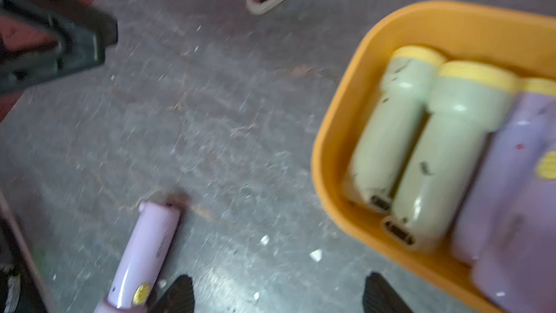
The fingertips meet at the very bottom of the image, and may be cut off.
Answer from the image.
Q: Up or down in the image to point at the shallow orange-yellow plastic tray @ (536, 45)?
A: up
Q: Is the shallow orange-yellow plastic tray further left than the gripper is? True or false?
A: False
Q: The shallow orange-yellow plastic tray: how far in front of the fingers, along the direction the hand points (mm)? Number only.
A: 125
